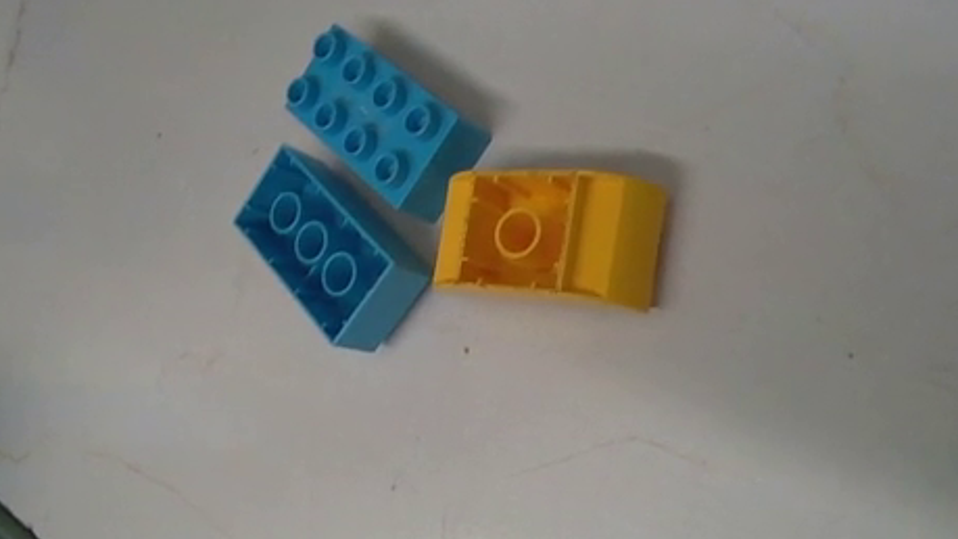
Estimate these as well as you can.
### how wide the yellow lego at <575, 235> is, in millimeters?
31 millimeters

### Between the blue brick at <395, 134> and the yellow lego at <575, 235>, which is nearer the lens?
the yellow lego

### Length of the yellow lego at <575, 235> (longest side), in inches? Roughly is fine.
2 inches

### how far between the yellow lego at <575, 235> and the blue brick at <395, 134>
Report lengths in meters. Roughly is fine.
0.07 meters

